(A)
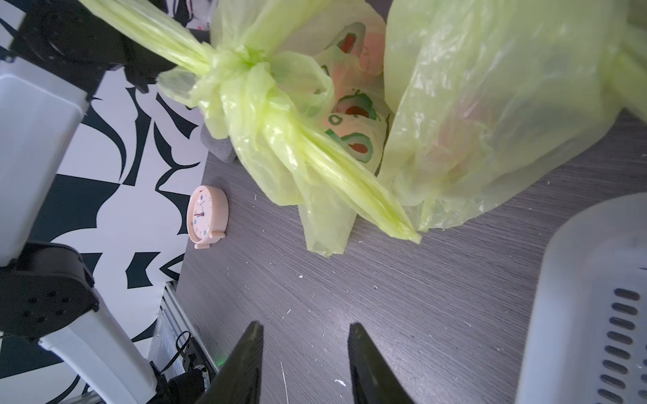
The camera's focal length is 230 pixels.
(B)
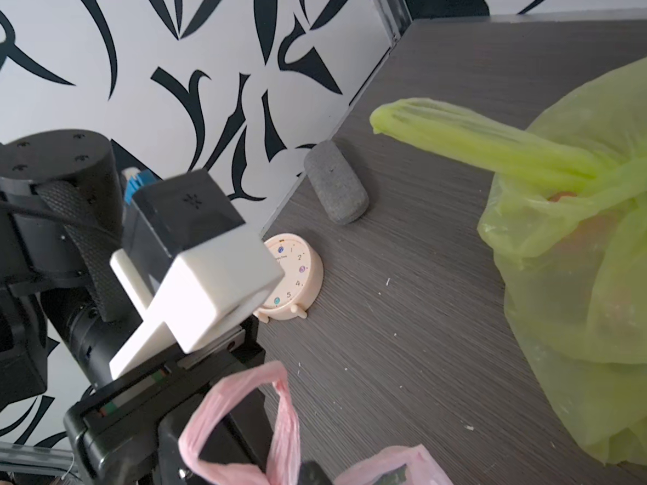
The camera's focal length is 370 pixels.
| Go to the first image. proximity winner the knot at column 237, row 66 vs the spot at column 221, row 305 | the knot at column 237, row 66 |
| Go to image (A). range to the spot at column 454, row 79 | 106 millimeters |
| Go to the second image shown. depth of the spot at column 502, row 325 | 440 millimeters |
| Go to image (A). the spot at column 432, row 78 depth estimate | 112 millimeters |
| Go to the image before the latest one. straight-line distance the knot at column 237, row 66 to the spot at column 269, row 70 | 18 millimeters |
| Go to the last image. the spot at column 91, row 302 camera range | 174 millimeters |
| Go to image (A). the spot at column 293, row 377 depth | 338 millimeters |
